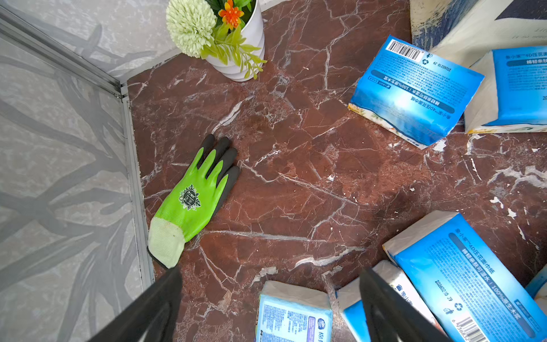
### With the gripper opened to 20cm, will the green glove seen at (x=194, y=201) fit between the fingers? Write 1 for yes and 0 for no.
1

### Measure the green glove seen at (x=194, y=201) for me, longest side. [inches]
9.0

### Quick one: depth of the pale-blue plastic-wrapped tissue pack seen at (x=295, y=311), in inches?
10.0

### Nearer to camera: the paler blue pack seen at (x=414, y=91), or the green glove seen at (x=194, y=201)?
paler blue pack

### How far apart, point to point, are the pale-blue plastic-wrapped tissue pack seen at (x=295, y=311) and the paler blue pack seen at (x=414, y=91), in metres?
0.316

